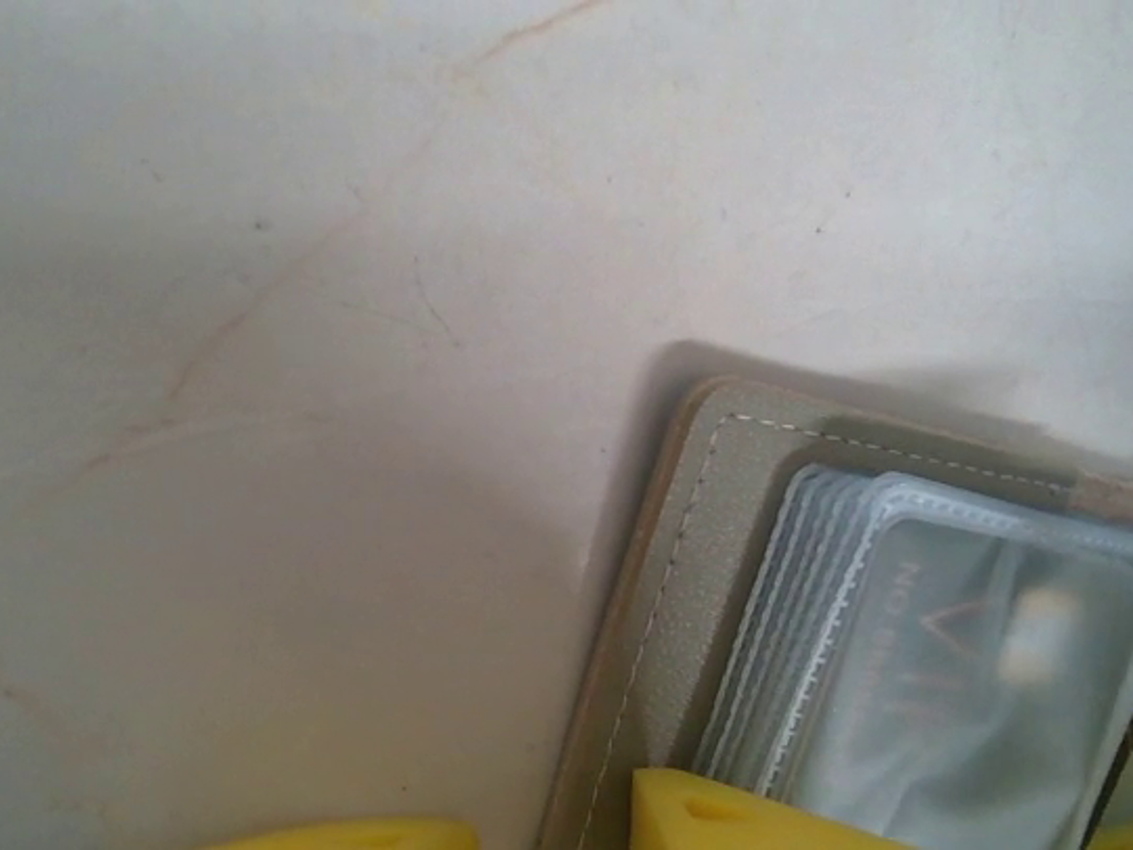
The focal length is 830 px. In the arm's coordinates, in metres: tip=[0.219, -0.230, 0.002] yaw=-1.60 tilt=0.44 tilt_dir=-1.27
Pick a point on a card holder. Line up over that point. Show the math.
Card holder: at (683, 545)
Spot straight below the gripper: (530, 807)
Gap right in the image ~ 0.014 m
Gap up in the image ~ 0.032 m
Image right, in the arm's axes = (cos(yaw), sin(yaw)) = (cos(-1.60), sin(-1.60)) = (-0.029, -1.000)
Image up, in the arm's axes = (-sin(yaw), cos(yaw)) = (1.000, -0.029)
Move = gap right * image right + gap up * image up = 0.014 * (-0.029, -1.000) + 0.032 * (1.000, -0.029) = (0.032, -0.015) m
Target = tip + move = (0.219, -0.230) + (0.032, -0.015) = (0.251, -0.245) m
Length of the move = sqrt(0.032**2 + (-0.015)**2) = 0.035 m
Lined up before moving (within 0.02 m)? 0.035 >= 0.02, so no
